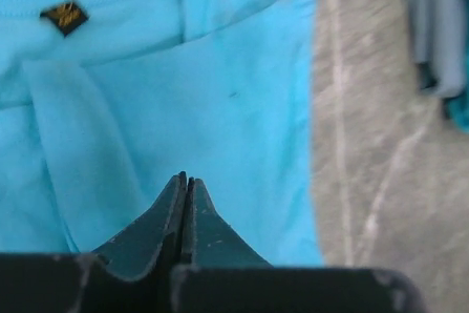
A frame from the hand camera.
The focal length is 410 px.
* **the t-shirt at (x=23, y=137) side-to-side offset (centimeters; positive means right):** -7.9
